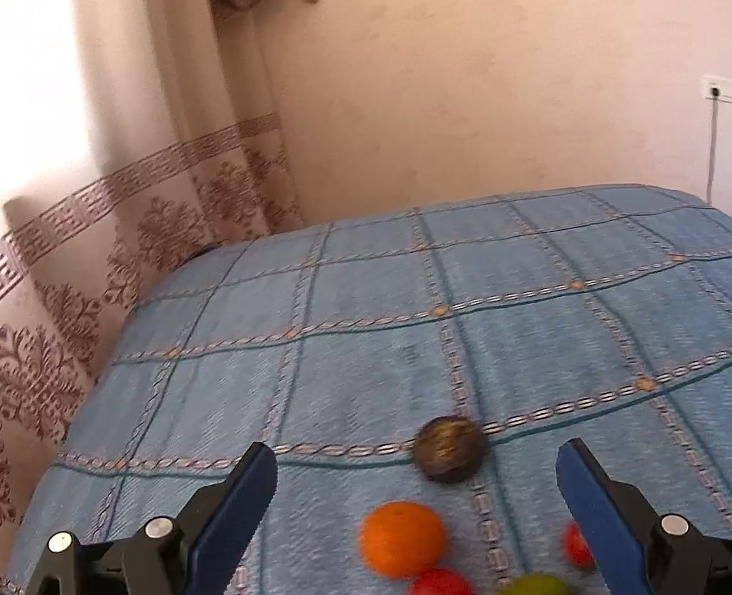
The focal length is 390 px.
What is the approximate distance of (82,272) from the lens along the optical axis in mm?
412

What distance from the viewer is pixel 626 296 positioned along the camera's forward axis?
283mm

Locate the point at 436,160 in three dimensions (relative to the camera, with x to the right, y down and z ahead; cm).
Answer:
(20.4, -41.9, 113.2)

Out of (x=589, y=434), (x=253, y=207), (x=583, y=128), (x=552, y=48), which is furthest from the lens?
(x=583, y=128)

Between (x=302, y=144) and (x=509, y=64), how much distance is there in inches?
26.01

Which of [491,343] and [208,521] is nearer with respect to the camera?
[208,521]

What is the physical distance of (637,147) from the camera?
3.355 feet

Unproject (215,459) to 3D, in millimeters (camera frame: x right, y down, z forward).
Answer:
(-102, 102, 230)

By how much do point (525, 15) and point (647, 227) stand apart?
92.1 centimetres

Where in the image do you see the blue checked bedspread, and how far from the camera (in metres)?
(548, 272), 0.340 metres

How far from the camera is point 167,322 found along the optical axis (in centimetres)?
40.2

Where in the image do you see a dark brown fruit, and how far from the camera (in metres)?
(450,449), 0.185 metres

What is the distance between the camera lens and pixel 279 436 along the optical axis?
0.772ft

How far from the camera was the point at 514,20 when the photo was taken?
34.90 inches

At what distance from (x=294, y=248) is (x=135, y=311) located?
228 millimetres

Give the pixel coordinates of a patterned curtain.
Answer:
[37, 324]

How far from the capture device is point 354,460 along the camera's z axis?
0.699 ft

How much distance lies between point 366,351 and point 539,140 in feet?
3.517

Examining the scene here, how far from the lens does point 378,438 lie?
0.225m

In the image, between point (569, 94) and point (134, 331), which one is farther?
point (569, 94)
